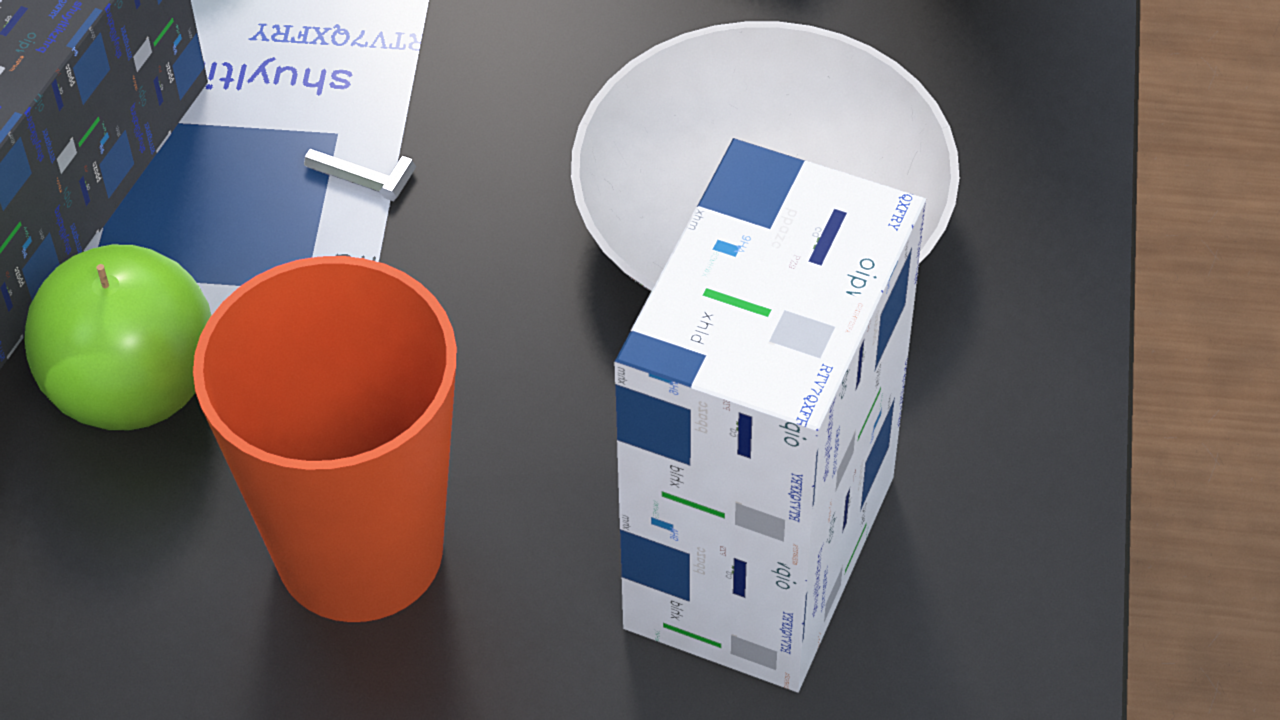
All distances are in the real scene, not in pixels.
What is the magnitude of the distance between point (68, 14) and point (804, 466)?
33.6 cm

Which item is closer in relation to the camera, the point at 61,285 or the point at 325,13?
the point at 61,285

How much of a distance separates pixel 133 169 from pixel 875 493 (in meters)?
0.310

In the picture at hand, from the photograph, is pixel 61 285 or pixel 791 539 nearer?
pixel 791 539

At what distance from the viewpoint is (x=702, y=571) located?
847 mm

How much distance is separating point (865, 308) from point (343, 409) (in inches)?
8.08

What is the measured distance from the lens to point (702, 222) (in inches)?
31.57

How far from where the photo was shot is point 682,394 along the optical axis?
772mm

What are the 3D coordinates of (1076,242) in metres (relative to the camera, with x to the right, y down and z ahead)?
(0.161, -0.043, 0.992)

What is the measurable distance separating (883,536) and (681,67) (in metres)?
0.207

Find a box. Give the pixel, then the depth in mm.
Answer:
(763, 409), 762 mm

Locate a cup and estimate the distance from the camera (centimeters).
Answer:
(329,398), 89.6 centimeters

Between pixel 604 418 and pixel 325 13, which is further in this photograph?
pixel 325 13

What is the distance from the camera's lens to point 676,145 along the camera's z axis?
39.87 inches

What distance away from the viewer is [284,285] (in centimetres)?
85.1

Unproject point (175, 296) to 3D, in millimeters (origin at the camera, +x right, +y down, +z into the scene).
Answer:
(-158, -22, 916)

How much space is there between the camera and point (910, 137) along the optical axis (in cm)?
99.9

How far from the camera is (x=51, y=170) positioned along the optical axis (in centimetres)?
94.8

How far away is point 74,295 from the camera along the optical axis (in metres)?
0.909
